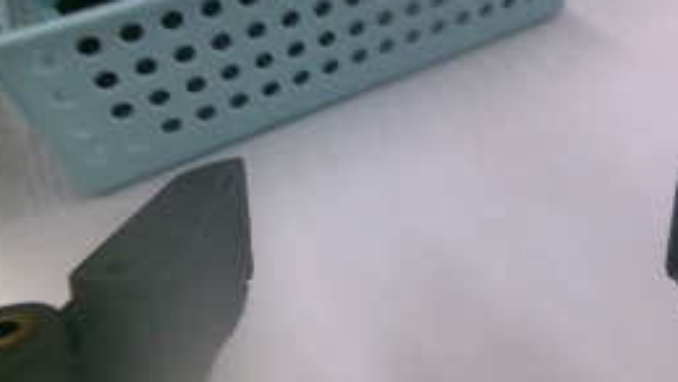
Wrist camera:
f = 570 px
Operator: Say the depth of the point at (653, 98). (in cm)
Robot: 25.6 cm.
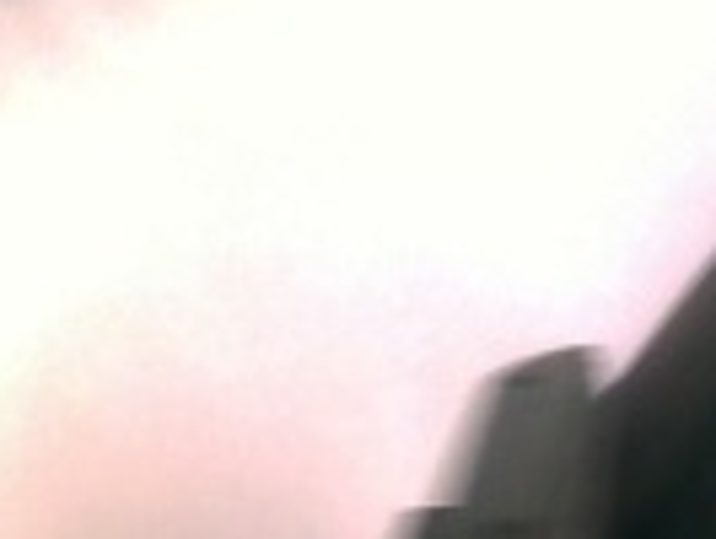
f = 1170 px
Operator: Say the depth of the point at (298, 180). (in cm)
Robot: 19.6 cm.
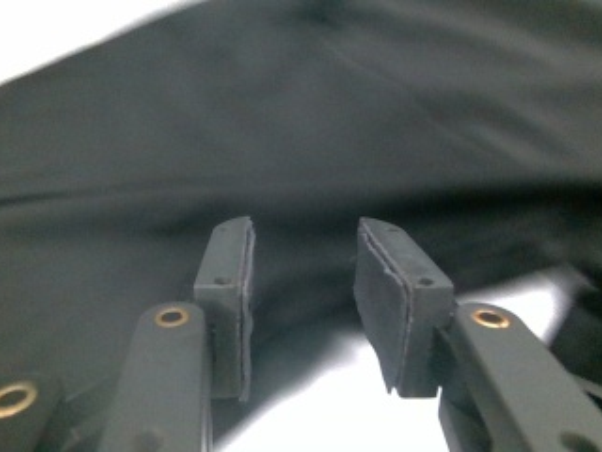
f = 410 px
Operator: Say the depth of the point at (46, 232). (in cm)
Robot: 16.0 cm.
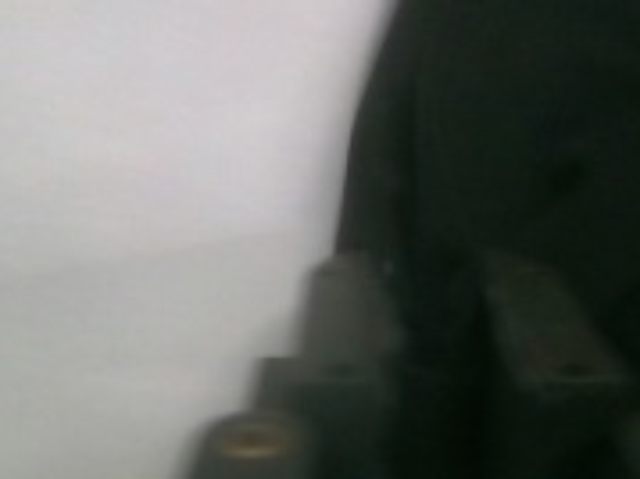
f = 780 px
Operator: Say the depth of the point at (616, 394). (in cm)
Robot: 7.3 cm.
